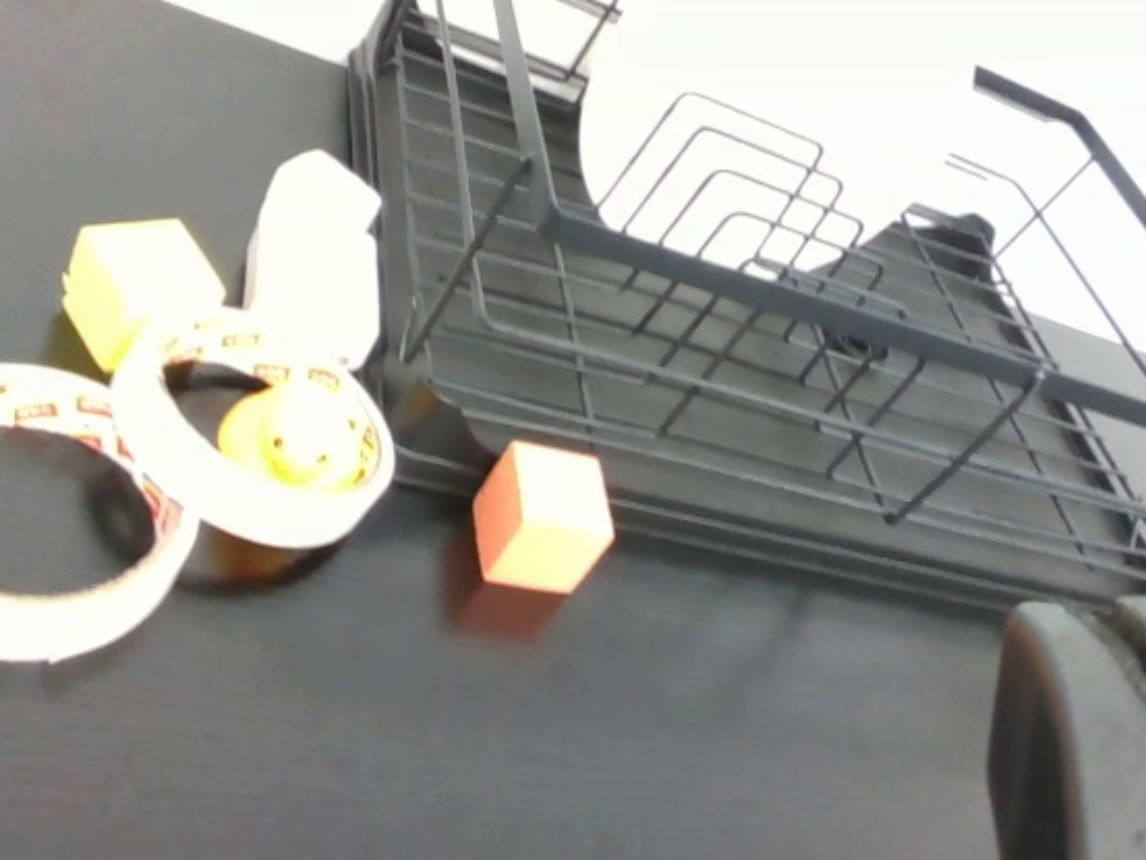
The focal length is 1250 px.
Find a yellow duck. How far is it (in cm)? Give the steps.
Pixel: (289, 434)
Edges: (218, 438), (359, 438)
Apparent span = 359 − 218 = 141 px
Actual span ≈ 4.5 cm
Depth = focal length × actual span / apparent span = 1250 × 4.5 / 141 = 39.9 cm
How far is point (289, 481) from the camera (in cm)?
39.6
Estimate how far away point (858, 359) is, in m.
0.674
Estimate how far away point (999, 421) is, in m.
0.518
